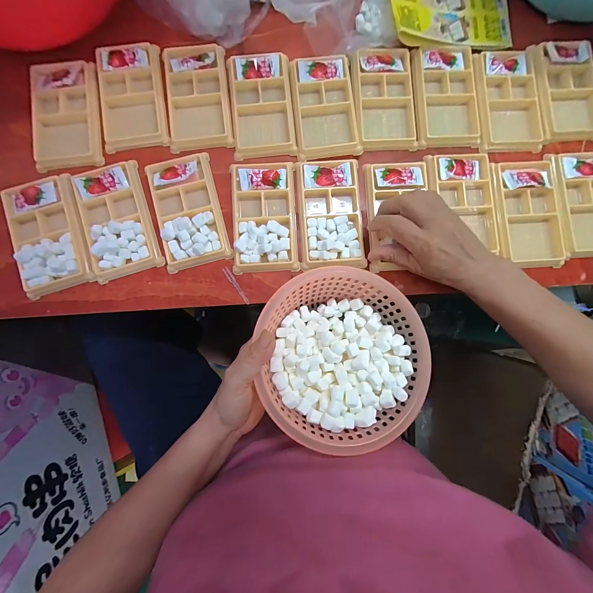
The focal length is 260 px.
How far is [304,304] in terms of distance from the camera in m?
0.303

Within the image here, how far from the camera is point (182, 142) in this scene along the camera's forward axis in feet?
1.045

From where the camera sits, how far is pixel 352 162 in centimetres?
31.8

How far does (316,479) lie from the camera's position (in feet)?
0.730

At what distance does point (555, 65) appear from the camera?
336 millimetres

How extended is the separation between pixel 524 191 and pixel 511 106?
120mm

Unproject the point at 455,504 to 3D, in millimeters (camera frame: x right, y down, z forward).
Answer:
(117, 153, 188)

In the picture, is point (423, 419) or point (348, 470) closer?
point (348, 470)

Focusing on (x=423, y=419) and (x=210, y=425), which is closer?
(x=210, y=425)

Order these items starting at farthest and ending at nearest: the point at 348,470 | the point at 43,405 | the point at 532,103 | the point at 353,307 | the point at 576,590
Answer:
the point at 43,405 → the point at 532,103 → the point at 353,307 → the point at 348,470 → the point at 576,590

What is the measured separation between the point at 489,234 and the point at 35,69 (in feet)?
1.963

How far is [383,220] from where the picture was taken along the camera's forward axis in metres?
0.271

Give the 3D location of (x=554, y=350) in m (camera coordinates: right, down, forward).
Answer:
(0.251, 0.052, 0.248)

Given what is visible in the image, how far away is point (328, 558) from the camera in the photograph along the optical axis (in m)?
0.172

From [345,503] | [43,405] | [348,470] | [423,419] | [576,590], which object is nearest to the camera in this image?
[576,590]

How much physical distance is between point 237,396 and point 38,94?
1.453 feet

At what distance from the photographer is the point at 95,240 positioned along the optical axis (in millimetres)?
300

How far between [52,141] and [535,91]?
2.026 ft

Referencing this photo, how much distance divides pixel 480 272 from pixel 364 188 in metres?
0.166

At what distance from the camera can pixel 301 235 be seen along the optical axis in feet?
1.042

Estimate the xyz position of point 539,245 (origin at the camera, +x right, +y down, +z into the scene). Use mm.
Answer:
(307, -64, 323)

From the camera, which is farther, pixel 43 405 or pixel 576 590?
pixel 43 405

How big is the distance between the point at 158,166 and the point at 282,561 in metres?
0.403
